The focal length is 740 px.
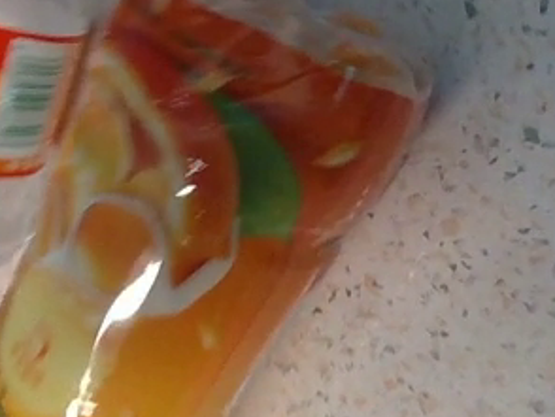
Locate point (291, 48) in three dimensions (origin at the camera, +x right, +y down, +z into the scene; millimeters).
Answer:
(2, -26, 119)

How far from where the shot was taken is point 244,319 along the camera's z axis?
14.0cm

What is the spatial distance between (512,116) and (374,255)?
1.80 inches

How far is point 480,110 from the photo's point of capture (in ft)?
0.516

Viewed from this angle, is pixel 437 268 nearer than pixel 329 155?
No

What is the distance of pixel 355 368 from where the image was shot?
0.177m

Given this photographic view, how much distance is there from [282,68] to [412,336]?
0.078 m

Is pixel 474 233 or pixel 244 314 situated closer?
pixel 244 314

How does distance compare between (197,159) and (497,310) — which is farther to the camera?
(497,310)

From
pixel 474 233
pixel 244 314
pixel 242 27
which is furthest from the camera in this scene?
pixel 474 233

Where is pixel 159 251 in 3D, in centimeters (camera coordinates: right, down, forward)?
(-2.0, 0.7, 13.1)

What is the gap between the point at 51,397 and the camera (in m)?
0.146

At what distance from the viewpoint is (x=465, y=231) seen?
16.1cm

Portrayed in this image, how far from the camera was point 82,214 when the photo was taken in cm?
13.6

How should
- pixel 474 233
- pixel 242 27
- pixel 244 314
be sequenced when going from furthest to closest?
pixel 474 233, pixel 244 314, pixel 242 27

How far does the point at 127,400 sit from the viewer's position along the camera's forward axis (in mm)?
144

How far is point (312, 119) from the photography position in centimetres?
12.1

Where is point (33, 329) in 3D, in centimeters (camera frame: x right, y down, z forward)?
(-4.6, 2.3, 14.7)

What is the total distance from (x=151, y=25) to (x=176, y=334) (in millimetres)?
55

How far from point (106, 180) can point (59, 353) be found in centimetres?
3.5

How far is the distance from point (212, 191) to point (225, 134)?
0.033 ft

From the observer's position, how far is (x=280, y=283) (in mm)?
139

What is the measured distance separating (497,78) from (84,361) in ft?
0.330
